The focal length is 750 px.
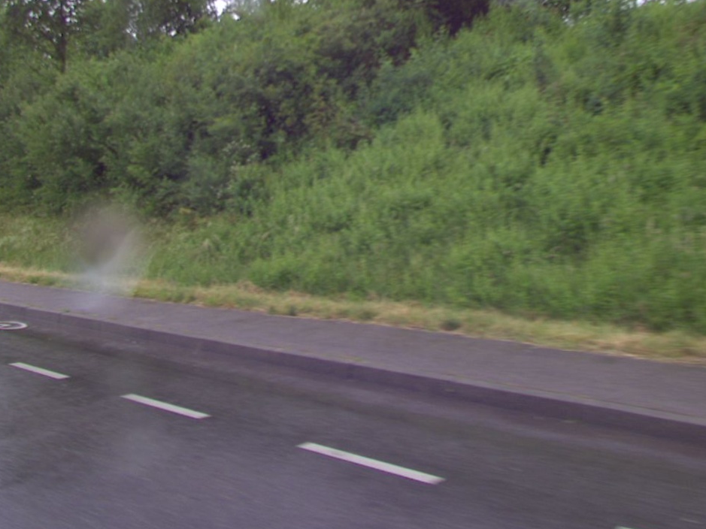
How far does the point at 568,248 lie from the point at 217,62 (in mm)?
10275

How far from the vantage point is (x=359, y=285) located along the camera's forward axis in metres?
10.2

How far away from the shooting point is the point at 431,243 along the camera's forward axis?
414 inches

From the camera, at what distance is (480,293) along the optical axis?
9100 mm

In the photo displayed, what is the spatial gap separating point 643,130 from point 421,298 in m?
3.75

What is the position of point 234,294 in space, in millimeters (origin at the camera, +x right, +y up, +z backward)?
(-1722, -422, -10819)

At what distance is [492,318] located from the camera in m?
8.23

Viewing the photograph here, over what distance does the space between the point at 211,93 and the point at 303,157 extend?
2.99 metres

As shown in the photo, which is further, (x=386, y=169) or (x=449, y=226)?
(x=386, y=169)

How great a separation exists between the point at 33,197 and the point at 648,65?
15.4 m

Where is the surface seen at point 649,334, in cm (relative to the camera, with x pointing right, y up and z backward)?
(292, -66, -764)

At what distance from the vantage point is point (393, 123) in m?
15.2

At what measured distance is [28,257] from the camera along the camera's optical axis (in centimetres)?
1661

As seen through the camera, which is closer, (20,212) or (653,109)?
(653,109)

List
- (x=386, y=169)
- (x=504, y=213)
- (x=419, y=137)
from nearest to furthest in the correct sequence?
(x=504, y=213), (x=386, y=169), (x=419, y=137)

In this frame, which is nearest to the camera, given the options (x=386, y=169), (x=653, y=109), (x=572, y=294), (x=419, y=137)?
(x=572, y=294)

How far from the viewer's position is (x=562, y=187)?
32.7 ft

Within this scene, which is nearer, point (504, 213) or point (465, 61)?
point (504, 213)

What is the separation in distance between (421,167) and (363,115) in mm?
3764

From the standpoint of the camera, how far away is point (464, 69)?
50.3 ft

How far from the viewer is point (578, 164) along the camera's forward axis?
35.3ft

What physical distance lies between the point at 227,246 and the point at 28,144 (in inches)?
460

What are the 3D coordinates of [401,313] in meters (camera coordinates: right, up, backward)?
(0.54, -0.53, -8.64)
